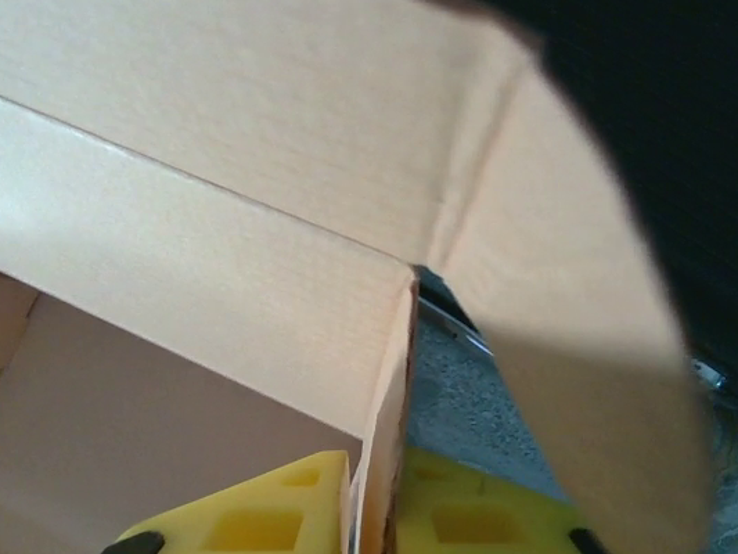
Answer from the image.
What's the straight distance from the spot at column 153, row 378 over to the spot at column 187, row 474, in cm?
approx. 3.6 centimeters
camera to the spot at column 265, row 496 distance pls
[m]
approx. 0.073 meters
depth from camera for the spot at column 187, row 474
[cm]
approx. 19.1 centimeters
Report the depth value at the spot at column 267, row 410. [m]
approx. 0.188 meters
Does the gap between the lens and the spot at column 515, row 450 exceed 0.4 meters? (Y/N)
N
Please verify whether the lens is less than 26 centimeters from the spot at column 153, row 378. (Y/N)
Y
